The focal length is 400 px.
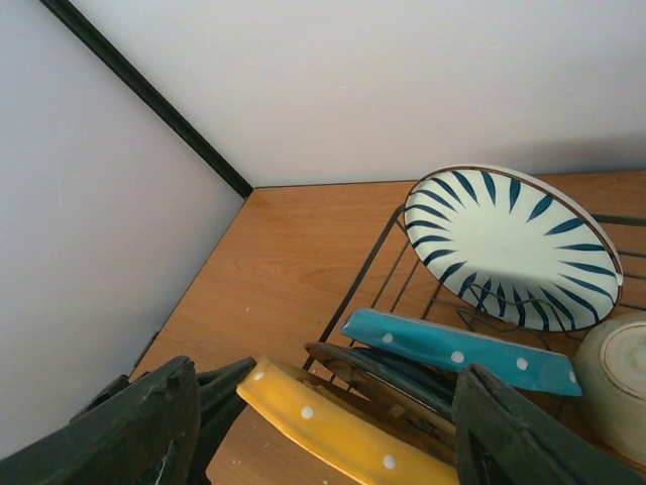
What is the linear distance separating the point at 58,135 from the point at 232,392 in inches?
27.73

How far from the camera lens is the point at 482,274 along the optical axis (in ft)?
1.358

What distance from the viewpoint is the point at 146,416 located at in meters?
0.071

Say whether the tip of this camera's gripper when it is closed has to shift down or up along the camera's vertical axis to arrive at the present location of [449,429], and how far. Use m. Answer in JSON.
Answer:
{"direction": "down", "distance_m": 0.069}

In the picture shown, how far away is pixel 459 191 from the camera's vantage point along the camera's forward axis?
35.6 centimetres

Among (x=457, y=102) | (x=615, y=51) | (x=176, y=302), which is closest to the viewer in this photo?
(x=615, y=51)

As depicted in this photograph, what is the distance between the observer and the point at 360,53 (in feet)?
1.648

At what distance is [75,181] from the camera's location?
2.468 feet

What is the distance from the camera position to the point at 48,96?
714 millimetres

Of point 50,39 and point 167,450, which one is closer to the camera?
point 167,450

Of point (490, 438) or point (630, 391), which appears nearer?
point (490, 438)

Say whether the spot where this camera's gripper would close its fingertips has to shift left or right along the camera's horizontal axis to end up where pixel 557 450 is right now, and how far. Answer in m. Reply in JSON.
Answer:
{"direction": "right", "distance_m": 0.033}

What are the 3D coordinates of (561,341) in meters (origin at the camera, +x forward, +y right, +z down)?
(0.384, 0.235, 0.099)

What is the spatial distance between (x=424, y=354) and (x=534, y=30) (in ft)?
1.116

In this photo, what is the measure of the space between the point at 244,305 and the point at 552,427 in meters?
0.670

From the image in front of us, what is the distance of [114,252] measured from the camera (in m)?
0.811

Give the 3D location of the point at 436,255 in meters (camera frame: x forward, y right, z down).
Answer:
(0.441, 0.127, 0.016)

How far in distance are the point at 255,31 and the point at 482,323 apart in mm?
487

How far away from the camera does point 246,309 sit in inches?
27.22

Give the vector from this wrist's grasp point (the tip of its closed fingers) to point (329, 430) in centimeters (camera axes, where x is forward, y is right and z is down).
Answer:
(10.0, 0.2, 6.2)

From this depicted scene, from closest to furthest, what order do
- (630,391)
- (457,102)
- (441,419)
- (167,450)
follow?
(167,450) < (441,419) < (630,391) < (457,102)

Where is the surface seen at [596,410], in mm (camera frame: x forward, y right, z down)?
(295, 207, 128)

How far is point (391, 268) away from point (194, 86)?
506 mm

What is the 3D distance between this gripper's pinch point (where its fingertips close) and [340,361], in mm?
171

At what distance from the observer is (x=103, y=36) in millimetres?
747

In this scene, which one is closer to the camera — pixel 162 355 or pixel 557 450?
pixel 557 450

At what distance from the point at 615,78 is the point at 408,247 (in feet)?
0.989
